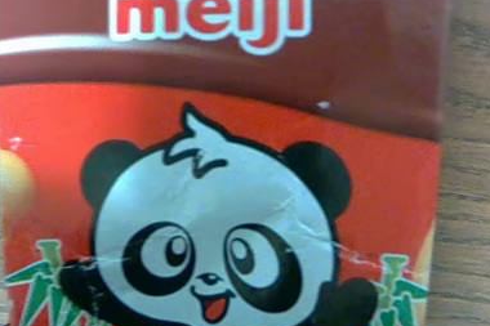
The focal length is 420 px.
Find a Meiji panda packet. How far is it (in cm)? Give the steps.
Location: (221, 66)
Opposite edges: (0, 180), (439, 162)
Size in pixels = √((439 − 0)² + (180 − 162)²) = 439 px
Real size ≈ 5.8 cm
Distance from the camera = focal length × real size / size in pixels = 420 × 5.8 / 439 = 5.5 cm
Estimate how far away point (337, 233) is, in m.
0.055
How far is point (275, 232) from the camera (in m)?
0.055
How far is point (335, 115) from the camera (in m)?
0.054
